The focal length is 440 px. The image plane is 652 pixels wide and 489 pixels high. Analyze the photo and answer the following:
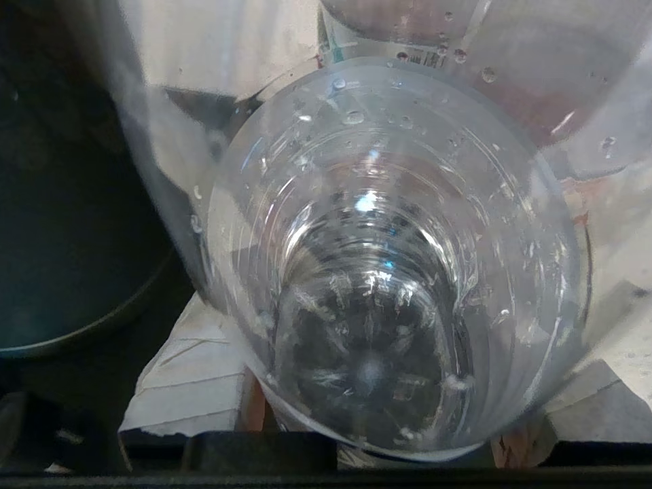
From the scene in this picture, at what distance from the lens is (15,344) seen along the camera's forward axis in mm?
185

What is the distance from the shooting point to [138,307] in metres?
0.205

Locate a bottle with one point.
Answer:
[379, 272]

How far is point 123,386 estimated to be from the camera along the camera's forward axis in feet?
0.636

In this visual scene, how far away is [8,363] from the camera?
19.5 centimetres

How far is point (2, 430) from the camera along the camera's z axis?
0.147 meters

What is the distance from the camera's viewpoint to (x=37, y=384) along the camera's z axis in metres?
0.192
